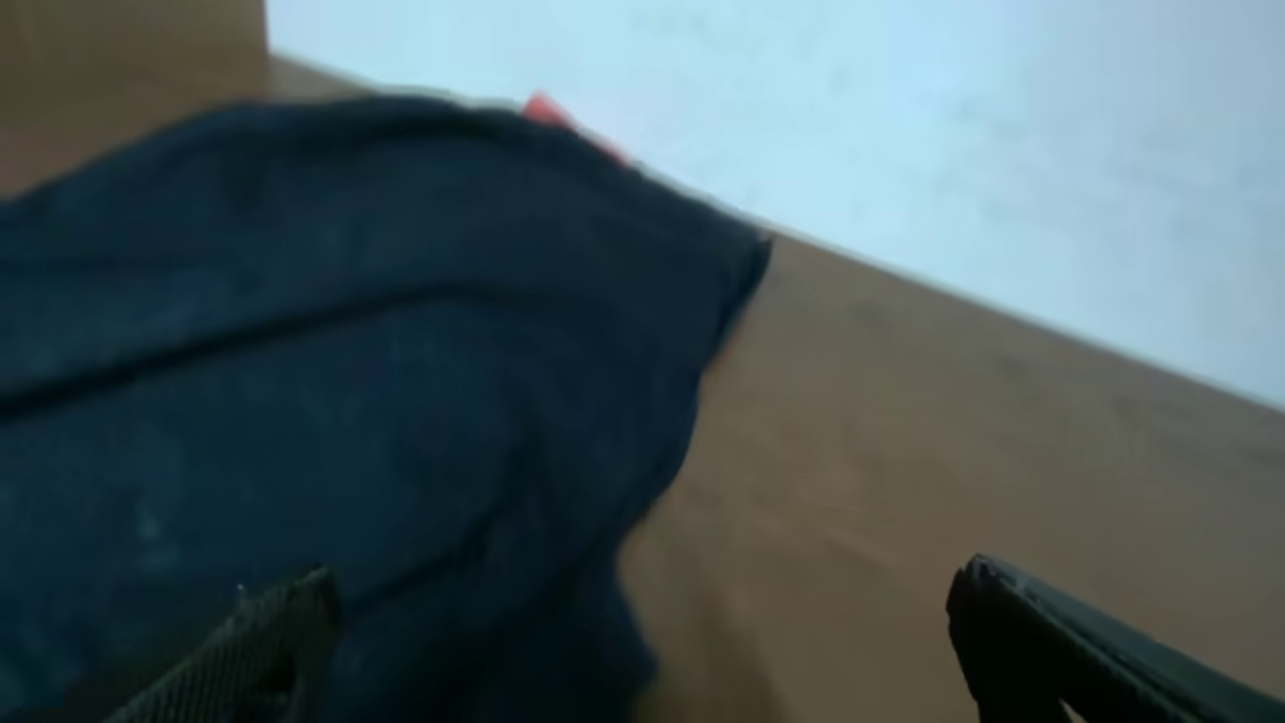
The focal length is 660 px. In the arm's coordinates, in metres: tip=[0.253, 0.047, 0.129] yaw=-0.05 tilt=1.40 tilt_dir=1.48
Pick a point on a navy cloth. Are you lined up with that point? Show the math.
Navy cloth: pixel (344, 382)
Going straight down, the gripper lands: below the picture
Gap right in the picture: about -0.087 m
Gap up in the picture: about 0.121 m
Picture right, in the arm's axes = (cos(yaw), sin(yaw)) = (cos(-0.05), sin(-0.05)) = (0.999, -0.050)
Picture up, in the arm's axes = (-sin(yaw), cos(yaw)) = (0.050, 0.999)
Move = gap right * picture right + gap up * picture up = -0.087 * (0.999, -0.050) + 0.121 * (0.050, 0.999) = (-0.081, 0.125) m
Target = tip + move = (0.253, 0.047) + (-0.081, 0.125) = (0.172, 0.172) m
Length of the move = sqrt((-0.081)^2 + 0.125^2) = 0.149 m
Lined up (within 0.02 m)? 0.149 >= 0.02, so no
